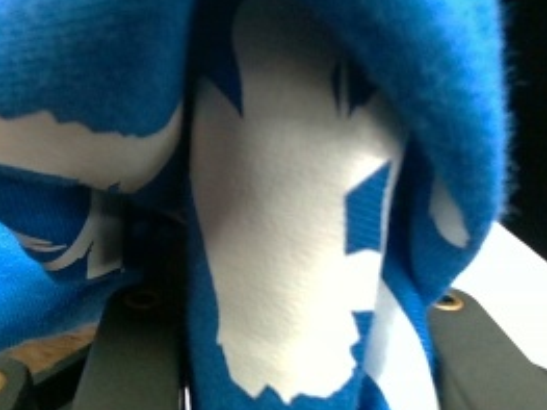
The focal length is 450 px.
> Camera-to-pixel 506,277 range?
19.7 inches
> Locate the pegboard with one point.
pegboard not found
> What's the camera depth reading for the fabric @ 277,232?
2.0 inches
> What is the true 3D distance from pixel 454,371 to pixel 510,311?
17.9 inches
